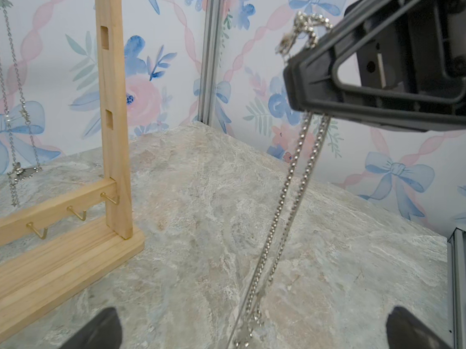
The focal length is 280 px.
Q1. For alignment with the jewelry display stand located at (5, 285), would you move the gripper left or right?
A1. Left

Q2. What depth would a depth sensor at the camera report for the jewelry display stand located at (5, 285)? Answer in meters.
A2. 0.308 m

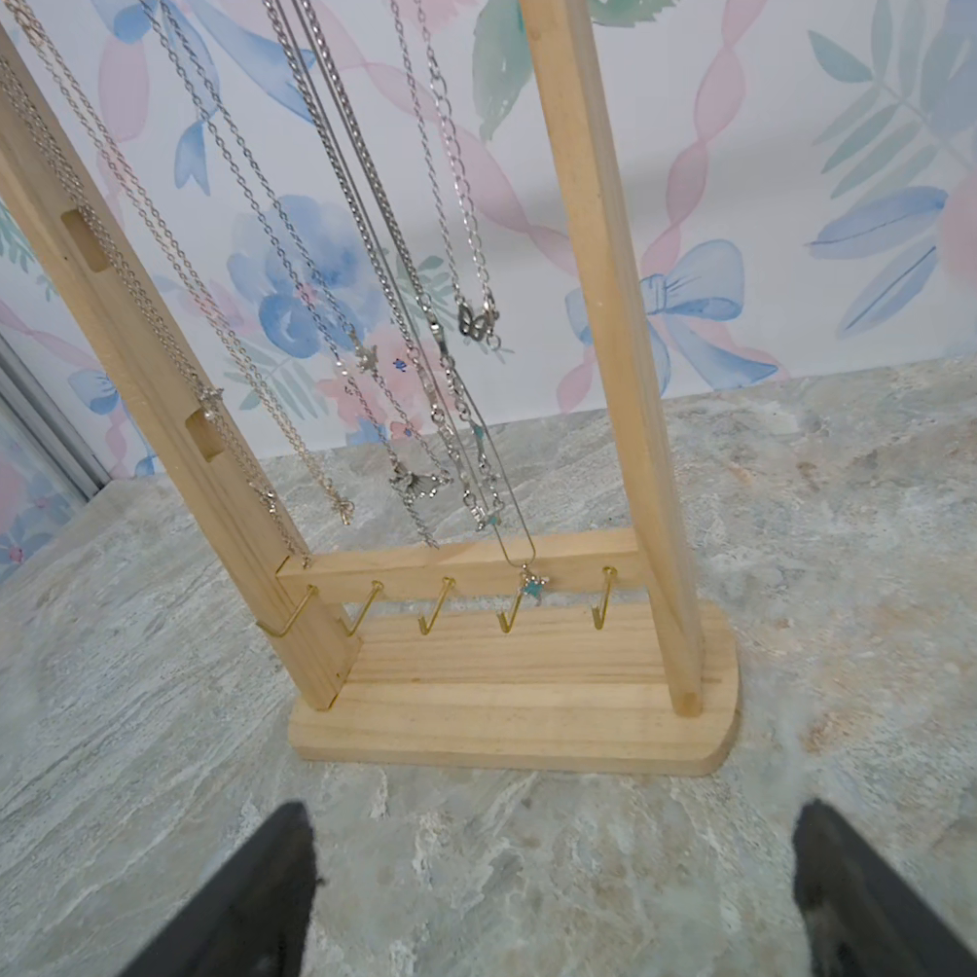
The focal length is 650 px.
Q3. What depth would a depth sensor at the camera report for the stand located at (580, 180)? Answer in meters.
A3. 0.196 m

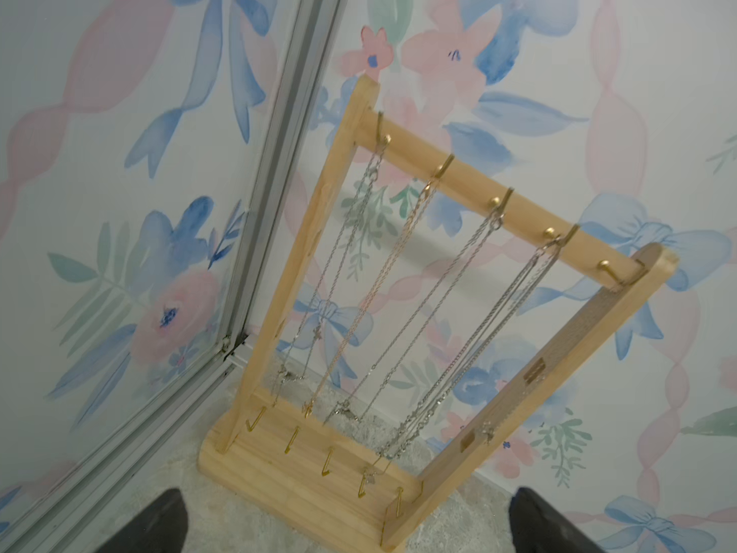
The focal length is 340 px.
Q4. What depth would a depth sensor at the camera report for the jewelry display stand located at (492, 188)? Answer in meters.
A4. 0.225 m

